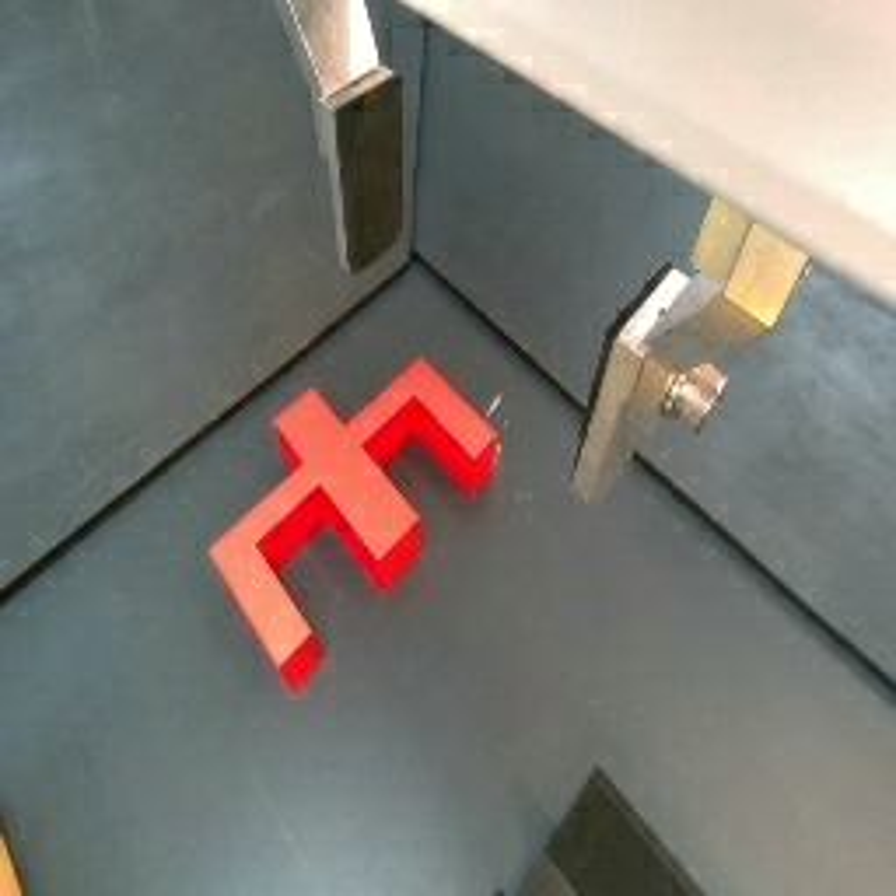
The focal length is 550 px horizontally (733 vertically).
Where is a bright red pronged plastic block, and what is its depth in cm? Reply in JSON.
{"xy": [337, 477], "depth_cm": 31.4}
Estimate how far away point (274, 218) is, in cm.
37.6
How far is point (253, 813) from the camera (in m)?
0.26
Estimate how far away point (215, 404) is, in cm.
36.0
